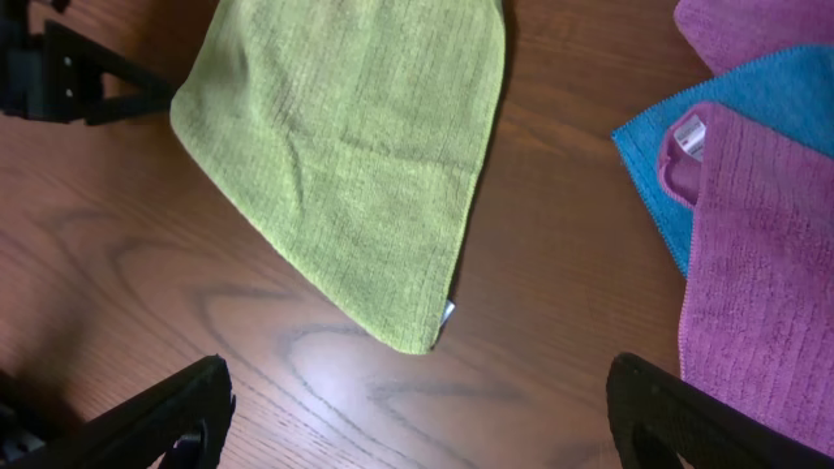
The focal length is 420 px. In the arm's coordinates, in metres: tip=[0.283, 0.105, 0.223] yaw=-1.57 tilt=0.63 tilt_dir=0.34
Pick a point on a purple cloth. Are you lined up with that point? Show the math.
Purple cloth: pixel (769, 261)
Going straight down, the gripper lands at: (488, 327)
Error right in the picture ≈ 0.173 m
Error up in the picture ≈ 0.045 m
Picture right, in the arm's axes = (cos(yaw), sin(yaw)) = (cos(-1.57), sin(-1.57)) = (0.001, -1.000)
Picture up, in the arm's axes = (-sin(yaw), cos(yaw)) = (1.000, 0.001)
Move = error right * picture right + error up * picture up = 0.173 * (0.001, -1.000) + 0.045 * (1.000, 0.001) = (0.045, -0.173) m
Goal = tip + move = (0.283, 0.105) + (0.045, -0.173) = (0.328, -0.068) m
Length of the move = sqrt(0.045^2 + (-0.173)^2) = 0.179 m
Lined up (within 0.02 m)? 0.179 >= 0.02, so no
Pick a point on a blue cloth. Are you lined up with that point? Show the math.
Blue cloth: pixel (769, 97)
Going straight down, the gripper lands at: (488, 327)
Error right in the picture ≈ 0.187 m
Error up in the picture ≈ 0.152 m
Picture right, in the arm's axes = (cos(yaw), sin(yaw)) = (cos(-1.57), sin(-1.57)) = (0.001, -1.000)
Picture up, in the arm's axes = (-sin(yaw), cos(yaw)) = (1.000, 0.001)
Move = error right * picture right + error up * picture up = 0.187 * (0.001, -1.000) + 0.152 * (1.000, 0.001) = (0.152, -0.187) m
Goal = tip + move = (0.283, 0.105) + (0.152, -0.187) = (0.435, -0.082) m
Length of the move = sqrt(0.152^2 + (-0.187)^2) = 0.241 m
Lined up (within 0.02 m)? 0.241 >= 0.02, so no
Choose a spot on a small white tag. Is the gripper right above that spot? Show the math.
Small white tag: pixel (448, 310)
Going straight down, the gripper lands at: (488, 327)
Error right in the picture ≈ -0.029 m
Error up in the picture ≈ 0.013 m
Picture right, in the arm's axes = (cos(yaw), sin(yaw)) = (cos(-1.57), sin(-1.57)) = (0.001, -1.000)
Picture up, in the arm's axes = (-sin(yaw), cos(yaw)) = (1.000, 0.001)
Move = error right * picture right + error up * picture up = -0.029 * (0.001, -1.000) + 0.013 * (1.000, 0.001) = (0.013, 0.029) m
Goal = tip + move = (0.283, 0.105) + (0.013, 0.029) = (0.296, 0.134) m
Length of the move = sqrt(0.013^2 + 0.029^2) = 0.032 m
Lined up (within 0.02 m)? 0.032 >= 0.02, so no
